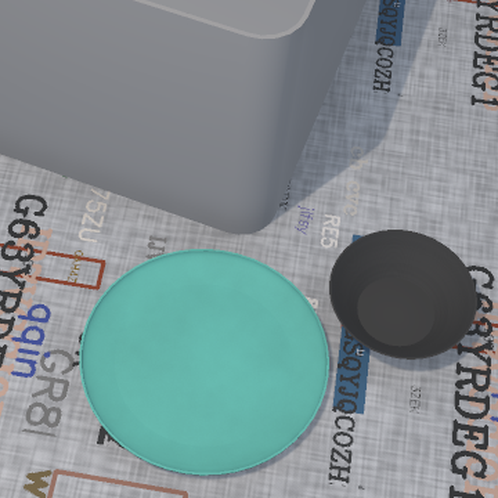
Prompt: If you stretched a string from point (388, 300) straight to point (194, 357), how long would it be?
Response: 0.14 m.

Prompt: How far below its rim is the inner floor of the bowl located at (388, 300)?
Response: 0.03 m.

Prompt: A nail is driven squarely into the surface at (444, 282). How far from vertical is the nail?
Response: 50 deg.

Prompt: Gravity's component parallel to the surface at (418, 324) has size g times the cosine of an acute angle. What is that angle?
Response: 90 deg.

